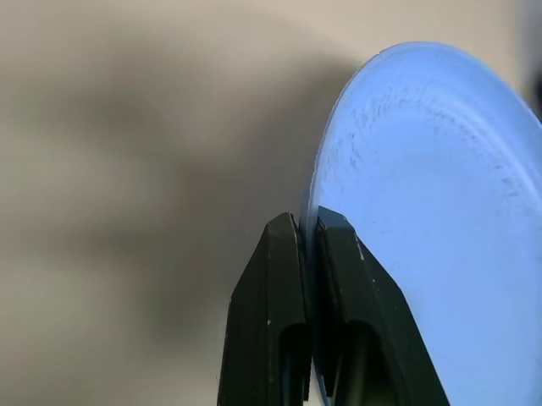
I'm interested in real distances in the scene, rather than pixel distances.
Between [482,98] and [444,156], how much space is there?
0.137 feet

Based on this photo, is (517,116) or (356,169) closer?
(356,169)

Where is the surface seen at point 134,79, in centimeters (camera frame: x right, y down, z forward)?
(-5.2, -4.8, 13.0)

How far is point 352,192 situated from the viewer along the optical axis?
0.12 m

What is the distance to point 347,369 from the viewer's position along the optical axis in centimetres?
6.4

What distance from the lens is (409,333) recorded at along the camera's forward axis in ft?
0.20

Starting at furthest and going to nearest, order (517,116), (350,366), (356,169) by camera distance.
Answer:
(517,116) → (356,169) → (350,366)

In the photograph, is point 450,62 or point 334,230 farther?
point 450,62

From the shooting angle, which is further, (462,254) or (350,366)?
(462,254)

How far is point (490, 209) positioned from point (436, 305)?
0.08 m

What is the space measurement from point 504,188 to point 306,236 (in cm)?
16.1

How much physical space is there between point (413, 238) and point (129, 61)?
0.442 feet

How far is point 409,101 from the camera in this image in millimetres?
150

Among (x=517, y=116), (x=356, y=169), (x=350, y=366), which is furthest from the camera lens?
(x=517, y=116)

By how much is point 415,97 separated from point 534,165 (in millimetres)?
97

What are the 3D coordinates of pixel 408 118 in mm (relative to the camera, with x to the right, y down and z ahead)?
(64, -38, 151)

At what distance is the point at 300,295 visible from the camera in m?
0.07

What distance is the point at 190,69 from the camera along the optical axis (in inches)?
5.62

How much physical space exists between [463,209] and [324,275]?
0.13 meters

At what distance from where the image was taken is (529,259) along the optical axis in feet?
0.60

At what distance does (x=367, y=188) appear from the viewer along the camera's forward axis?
0.13 meters

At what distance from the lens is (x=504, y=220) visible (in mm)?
180

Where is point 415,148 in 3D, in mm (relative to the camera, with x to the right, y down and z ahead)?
(68, -25, 151)
